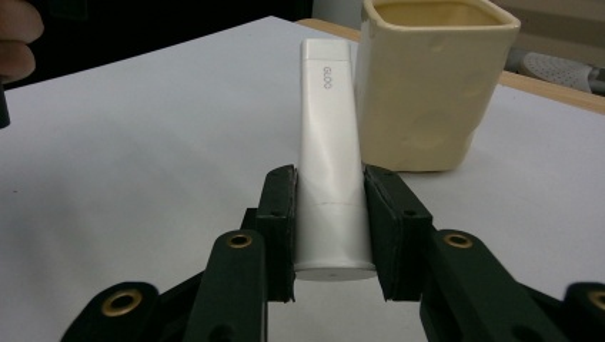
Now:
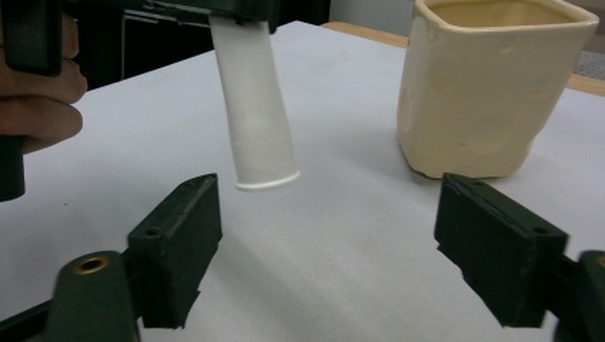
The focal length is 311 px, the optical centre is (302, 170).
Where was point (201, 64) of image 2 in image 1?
[170, 56]
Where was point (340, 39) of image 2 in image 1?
[311, 35]
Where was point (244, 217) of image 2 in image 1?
[195, 206]
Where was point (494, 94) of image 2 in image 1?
[430, 91]
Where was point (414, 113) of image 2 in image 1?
[361, 108]
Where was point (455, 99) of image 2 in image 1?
[394, 94]
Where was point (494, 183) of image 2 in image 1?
[438, 177]
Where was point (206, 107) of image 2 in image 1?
[169, 99]
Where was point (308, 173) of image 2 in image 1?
[263, 165]
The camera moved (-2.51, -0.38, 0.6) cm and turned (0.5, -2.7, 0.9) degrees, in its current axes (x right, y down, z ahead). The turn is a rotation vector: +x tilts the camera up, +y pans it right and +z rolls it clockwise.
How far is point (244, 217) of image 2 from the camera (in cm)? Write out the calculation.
In image 1: (195, 206)
Lens distortion: small
Without the rotation = (195, 206) rotated by (-0.5, 2.7, -0.9) degrees = (212, 210)
Shift in x = 212 - 244 = -32 px
Pixels from centre = 212 - 302 = -90 px
Depth = (focal length * move right - pixels from centre * move ahead) / shift = (311 * (-2.51) - (-90) * 0.6) / (-32) = (-780.61 - (-54)) / (-32) = -726.61 / (-32) = 22.7 cm
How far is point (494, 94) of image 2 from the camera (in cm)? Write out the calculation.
In image 1: (430, 91)
Lens distortion: small
Without the rotation = (430, 91) rotated by (-0.5, 2.7, -0.9) degrees = (446, 90)
Shift in x = 446 - 494 = -48 px
Pixels from centre = 446 - 302 = 144 px
Depth = (focal length * move right - pixels from centre * move ahead) / shift = (311 * (-2.51) - 144 * 0.6) / (-48) = (-780.61 - 86.4) / (-48) = -867.01 / (-48) = 18.1 cm
